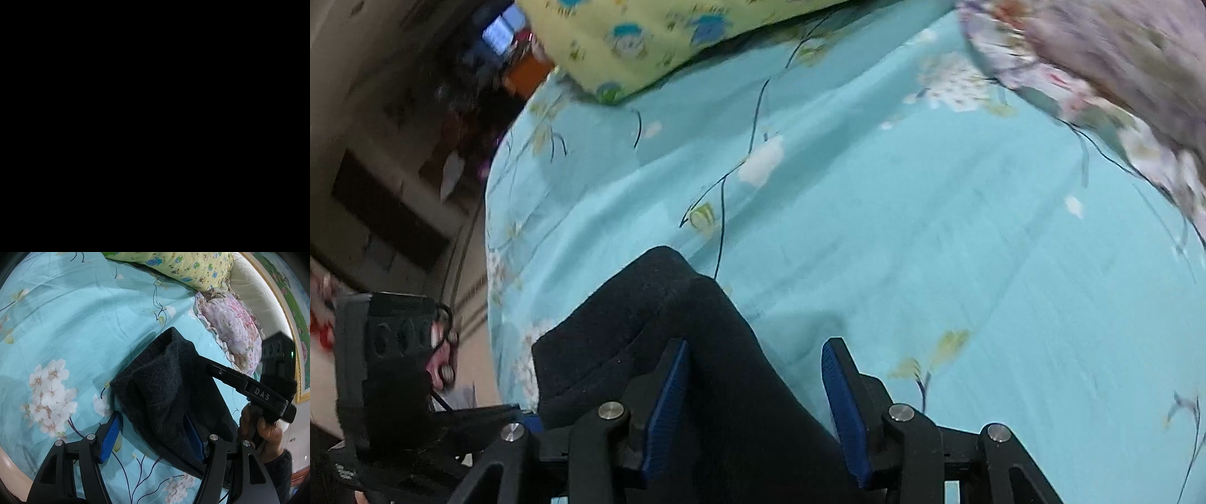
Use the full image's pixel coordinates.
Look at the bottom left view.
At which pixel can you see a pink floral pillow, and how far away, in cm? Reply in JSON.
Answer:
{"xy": [232, 329], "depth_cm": 32.1}

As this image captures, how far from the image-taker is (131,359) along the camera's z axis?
0.127 meters

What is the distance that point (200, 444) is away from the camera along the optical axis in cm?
6.9

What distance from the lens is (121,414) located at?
10.7 centimetres

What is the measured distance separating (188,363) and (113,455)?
13.0 cm

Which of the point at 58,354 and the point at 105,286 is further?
the point at 105,286

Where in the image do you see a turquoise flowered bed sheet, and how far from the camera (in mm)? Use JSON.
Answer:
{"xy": [77, 329], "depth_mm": 96}

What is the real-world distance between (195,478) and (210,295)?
0.525m

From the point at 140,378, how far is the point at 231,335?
1.348 ft

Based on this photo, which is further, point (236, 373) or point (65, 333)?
point (236, 373)

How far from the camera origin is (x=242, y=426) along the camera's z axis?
5.58 inches

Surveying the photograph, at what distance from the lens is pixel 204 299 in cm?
30.9

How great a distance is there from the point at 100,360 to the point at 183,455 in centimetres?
13.9

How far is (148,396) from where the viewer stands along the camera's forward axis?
96 mm

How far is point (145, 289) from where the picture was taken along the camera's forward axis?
0.173m

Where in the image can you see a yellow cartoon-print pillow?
[184,266]

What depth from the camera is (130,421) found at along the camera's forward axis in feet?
0.373

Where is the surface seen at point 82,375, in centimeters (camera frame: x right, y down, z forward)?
(-6.3, -0.6, 9.5)

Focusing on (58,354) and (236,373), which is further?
(236,373)

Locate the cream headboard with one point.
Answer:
[252,290]

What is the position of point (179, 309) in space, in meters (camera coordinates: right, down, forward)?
(0.056, -0.149, 0.209)
